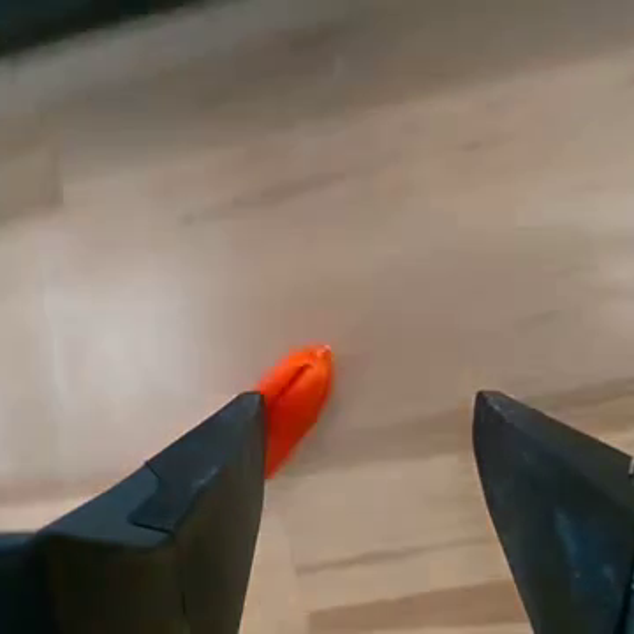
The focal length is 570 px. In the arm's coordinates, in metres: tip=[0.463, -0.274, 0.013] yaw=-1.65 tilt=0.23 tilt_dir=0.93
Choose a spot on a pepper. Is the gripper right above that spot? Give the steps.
Pepper: at (293, 397)
Going straight down, the gripper lands at: (388, 396)
Offset right in the image: about -0.019 m
Offset up in the image: about 0.001 m
Image right, in the arm's axes = (cos(yaw), sin(yaw)) = (cos(-1.65), sin(-1.65)) = (-0.079, -0.997)
Image up, in the arm's axes = (-sin(yaw), cos(yaw)) = (0.997, -0.079)
Move = offset right * image right + offset up * image up = -0.019 * (-0.079, -0.997) + 0.001 * (0.997, -0.079) = (0.002, 0.019) m
Target = tip + move = (0.463, -0.274) + (0.002, 0.019) = (0.465, -0.255) m
Distance to move = sqrt(0.002^2 + 0.019^2) = 0.019 m
Lined up (within 0.02 m)? 0.019 < 0.02, so yes
